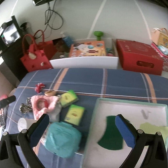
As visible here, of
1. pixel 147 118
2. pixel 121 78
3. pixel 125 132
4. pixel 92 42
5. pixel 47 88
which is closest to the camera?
pixel 125 132

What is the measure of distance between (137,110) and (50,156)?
0.341 meters

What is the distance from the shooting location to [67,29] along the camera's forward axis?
1.823 ft

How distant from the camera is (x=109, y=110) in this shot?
24.6 centimetres

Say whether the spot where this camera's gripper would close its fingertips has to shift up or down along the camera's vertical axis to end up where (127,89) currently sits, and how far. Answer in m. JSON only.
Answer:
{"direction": "up", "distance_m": 0.027}

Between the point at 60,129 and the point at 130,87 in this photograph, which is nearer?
the point at 60,129

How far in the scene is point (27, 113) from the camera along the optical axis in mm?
284

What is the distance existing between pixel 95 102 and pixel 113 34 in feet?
1.896

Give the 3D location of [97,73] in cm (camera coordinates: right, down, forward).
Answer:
(6.5, -5.0, 37.2)

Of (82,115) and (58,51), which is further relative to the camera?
(58,51)

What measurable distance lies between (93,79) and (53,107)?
0.676 feet

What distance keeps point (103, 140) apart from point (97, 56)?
0.417m

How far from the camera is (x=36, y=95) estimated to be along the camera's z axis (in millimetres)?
297

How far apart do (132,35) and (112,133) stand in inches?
27.93

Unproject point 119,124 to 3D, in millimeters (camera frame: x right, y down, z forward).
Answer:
(47, 51, 86)

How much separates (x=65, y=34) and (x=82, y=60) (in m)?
0.370

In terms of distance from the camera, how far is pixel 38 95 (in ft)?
0.984

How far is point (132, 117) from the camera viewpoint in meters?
0.212

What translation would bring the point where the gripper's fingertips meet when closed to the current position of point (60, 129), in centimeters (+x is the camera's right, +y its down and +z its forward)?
(-5.1, 5.6, 3.1)

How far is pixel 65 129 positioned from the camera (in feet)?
0.513

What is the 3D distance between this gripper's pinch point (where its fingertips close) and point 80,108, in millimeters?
130

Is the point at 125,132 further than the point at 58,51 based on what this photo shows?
No

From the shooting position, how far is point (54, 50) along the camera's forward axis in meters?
0.525

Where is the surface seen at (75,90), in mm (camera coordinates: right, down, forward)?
(-35, 29, 325)

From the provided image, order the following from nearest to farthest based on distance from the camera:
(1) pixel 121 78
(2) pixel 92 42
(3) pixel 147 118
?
(3) pixel 147 118 < (1) pixel 121 78 < (2) pixel 92 42

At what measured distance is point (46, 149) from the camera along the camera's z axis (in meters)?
0.183

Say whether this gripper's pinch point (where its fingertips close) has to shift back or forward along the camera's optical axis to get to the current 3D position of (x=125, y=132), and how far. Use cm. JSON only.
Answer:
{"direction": "back", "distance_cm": 5.6}
